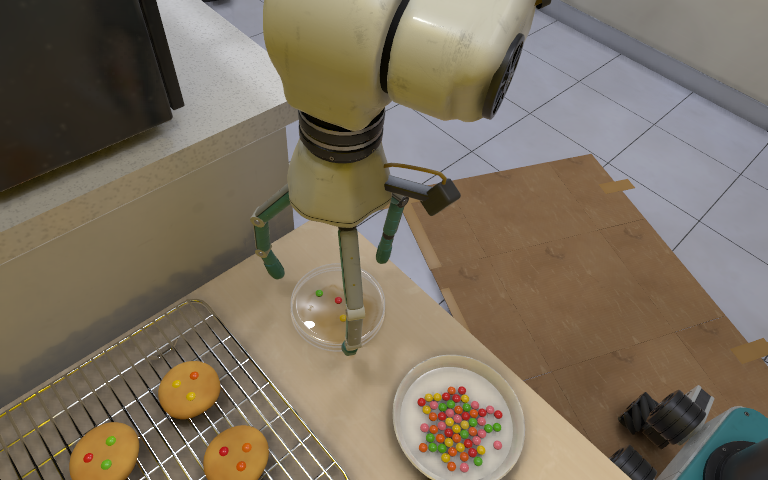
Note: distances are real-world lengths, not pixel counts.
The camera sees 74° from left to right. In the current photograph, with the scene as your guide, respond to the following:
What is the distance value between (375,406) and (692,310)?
1376 millimetres

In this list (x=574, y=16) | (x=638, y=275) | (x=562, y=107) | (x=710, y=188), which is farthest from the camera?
(x=574, y=16)

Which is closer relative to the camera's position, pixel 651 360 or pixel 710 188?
pixel 651 360

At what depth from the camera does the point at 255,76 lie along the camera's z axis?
1.766 ft

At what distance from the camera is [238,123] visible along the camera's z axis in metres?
0.49

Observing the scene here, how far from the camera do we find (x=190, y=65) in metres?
0.54

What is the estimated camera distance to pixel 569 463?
476 mm

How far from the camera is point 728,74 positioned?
2106 mm

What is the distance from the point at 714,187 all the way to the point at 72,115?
206.9 cm

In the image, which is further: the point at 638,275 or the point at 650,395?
the point at 638,275

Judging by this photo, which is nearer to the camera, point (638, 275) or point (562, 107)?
point (638, 275)

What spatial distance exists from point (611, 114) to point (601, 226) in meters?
0.65

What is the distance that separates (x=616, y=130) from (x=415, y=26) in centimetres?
201.4

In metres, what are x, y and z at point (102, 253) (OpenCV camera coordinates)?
(-0.263, 0.013, 0.473)

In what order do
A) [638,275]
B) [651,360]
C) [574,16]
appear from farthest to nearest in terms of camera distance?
[574,16]
[638,275]
[651,360]

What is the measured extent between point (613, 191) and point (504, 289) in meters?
0.63

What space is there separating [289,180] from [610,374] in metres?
1.25

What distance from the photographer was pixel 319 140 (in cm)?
33.7

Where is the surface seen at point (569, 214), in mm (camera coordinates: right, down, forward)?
(626, -86, 1708)

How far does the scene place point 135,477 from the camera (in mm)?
437

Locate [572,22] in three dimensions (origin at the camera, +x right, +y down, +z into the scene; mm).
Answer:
(922, -1064, 2475)

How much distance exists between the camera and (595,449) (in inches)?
19.12

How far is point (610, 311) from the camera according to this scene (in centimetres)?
148.1
